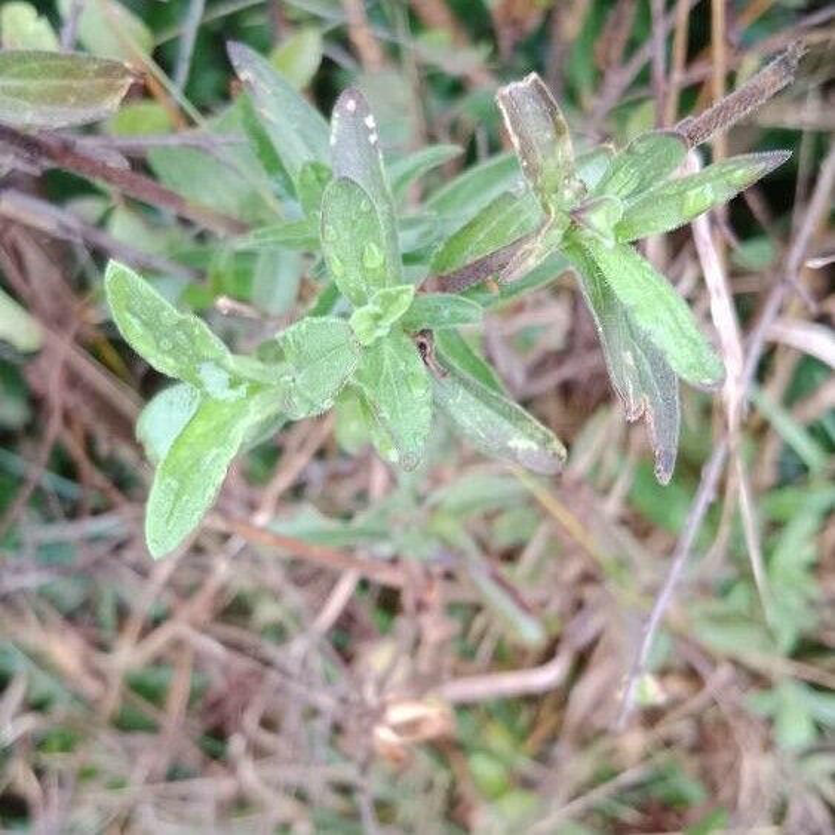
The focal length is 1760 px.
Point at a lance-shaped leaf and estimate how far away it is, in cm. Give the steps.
Pixel: (634, 367)
Edges: (574, 248), (669, 479)
Apparent size = √((669 - 574)² + (479 - 248)²) = 250 px
True size ≈ 3.6 cm
Depth = focal length · true size / apparent size = 1760 · 3.6 / 250 = 25.3 cm
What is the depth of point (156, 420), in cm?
28.0
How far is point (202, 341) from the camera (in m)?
0.255
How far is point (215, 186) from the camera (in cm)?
34.5
